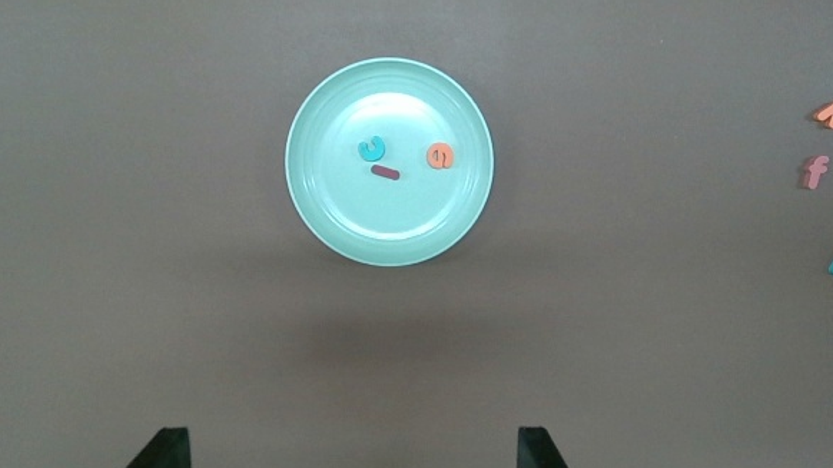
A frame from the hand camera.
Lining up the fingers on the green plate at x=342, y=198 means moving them 3.9 centimeters left and 5.9 centimeters up.
